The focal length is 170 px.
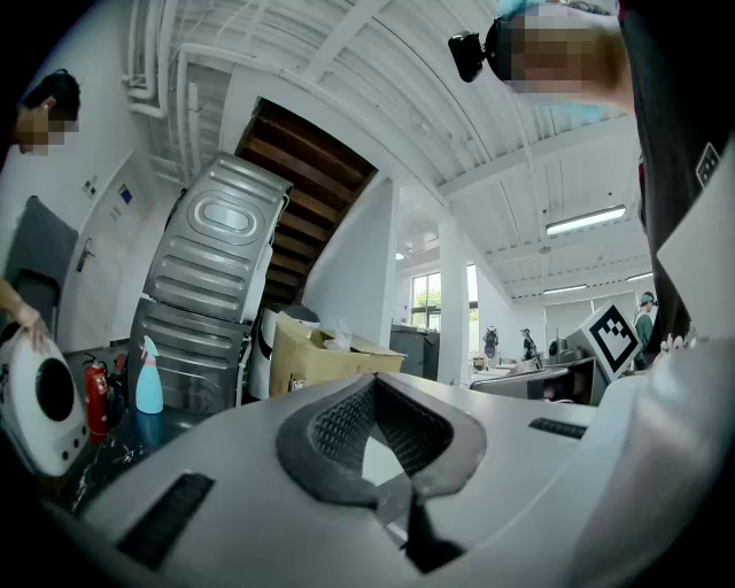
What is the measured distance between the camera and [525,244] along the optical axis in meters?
2.505

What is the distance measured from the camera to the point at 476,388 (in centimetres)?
15.1

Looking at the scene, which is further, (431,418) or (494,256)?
(494,256)

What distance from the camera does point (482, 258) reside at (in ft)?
9.064

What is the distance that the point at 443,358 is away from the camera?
1.604m

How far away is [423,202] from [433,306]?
2.055 meters

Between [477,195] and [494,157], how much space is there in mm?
551

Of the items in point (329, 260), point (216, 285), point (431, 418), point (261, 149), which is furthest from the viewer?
point (329, 260)

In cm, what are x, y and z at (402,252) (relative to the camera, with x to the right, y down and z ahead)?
(59.8, -71.9, 311.2)

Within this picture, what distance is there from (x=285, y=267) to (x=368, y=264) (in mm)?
1219

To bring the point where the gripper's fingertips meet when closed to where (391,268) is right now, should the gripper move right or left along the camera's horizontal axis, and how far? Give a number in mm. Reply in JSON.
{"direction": "right", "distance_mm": 152}

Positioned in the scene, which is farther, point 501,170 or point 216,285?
point 501,170

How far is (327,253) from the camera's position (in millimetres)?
2144

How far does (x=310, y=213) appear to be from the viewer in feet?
5.649

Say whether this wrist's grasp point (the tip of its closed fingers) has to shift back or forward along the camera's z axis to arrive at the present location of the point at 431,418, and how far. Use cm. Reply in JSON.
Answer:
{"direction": "back", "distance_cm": 4.4}

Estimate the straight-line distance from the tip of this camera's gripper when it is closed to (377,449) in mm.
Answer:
564

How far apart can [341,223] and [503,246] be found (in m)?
2.928

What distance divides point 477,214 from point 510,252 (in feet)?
4.590

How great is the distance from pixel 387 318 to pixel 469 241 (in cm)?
194.7

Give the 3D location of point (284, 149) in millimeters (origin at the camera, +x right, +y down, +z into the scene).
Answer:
(-796, -1313, 1246)

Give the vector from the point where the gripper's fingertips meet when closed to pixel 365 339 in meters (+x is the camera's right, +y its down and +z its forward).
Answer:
(-0.039, 0.298, 1.119)

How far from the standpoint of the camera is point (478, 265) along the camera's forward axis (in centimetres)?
289.0

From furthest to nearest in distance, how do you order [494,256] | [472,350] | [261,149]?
1. [472,350]
2. [494,256]
3. [261,149]

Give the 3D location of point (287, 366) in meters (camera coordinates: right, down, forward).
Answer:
(-0.347, 0.321, 0.657)

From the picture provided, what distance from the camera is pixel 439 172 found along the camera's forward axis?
1625 millimetres

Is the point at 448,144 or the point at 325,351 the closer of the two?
the point at 325,351

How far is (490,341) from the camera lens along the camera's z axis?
3.745 metres
